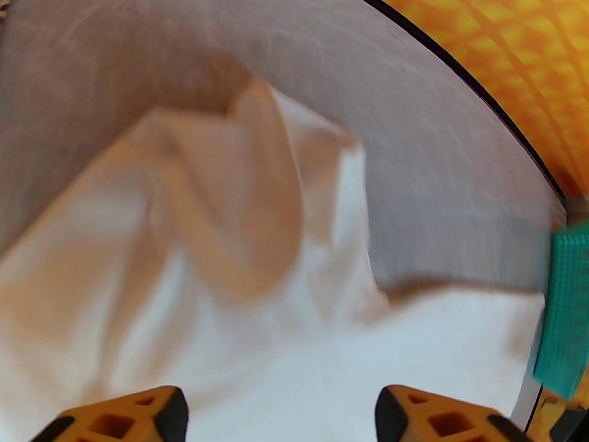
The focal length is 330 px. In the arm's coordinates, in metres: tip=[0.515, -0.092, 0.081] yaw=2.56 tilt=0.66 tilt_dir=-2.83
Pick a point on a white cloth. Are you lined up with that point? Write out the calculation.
White cloth: at (203, 261)
Spot straight below the gripper: (192, 328)
Error right in the image ≈ 0.007 m
Error up in the image ≈ 0.033 m
Image right, in the arm's axes = (cos(yaw), sin(yaw)) = (cos(2.56), sin(2.56)) = (-0.836, 0.549)
Image up, in the arm's axes = (-sin(yaw), cos(yaw)) = (-0.549, -0.836)
Move = error right × image right + error up × image up = 0.007 × (-0.836, 0.549) + 0.033 × (-0.549, -0.836) = (-0.024, -0.024) m
Target = tip + move = (0.515, -0.092) + (-0.024, -0.024) = (0.491, -0.116) m
Distance to move = √((-0.024)² + (-0.024)²) = 0.034 m
Lined up (within 0.02 m)? 0.034 ≥ 0.02, so no
